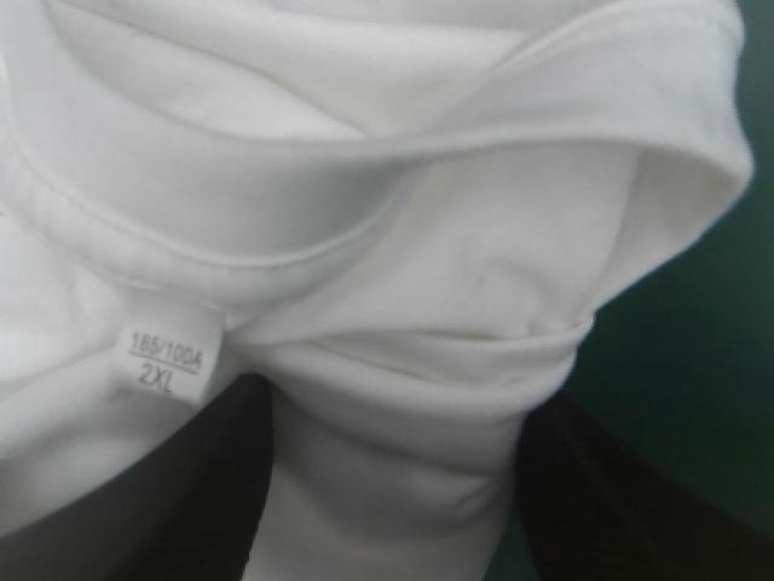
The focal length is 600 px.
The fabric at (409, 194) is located five centimetres from the end effector's fingertips.
